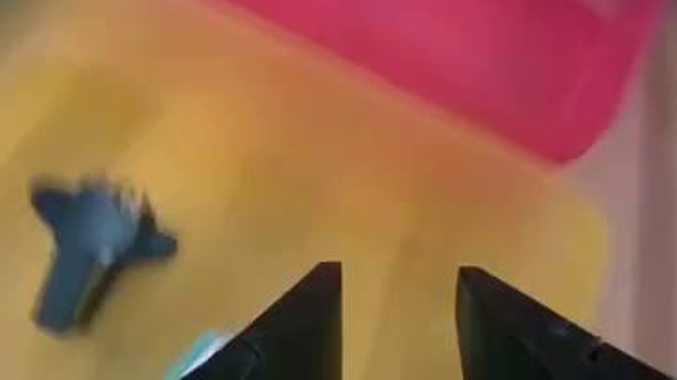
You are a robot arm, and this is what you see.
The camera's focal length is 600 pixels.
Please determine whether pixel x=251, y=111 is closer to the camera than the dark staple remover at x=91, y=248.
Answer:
No.
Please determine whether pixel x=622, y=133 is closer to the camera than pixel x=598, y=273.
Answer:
No.
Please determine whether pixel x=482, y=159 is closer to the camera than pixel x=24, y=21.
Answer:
Yes.
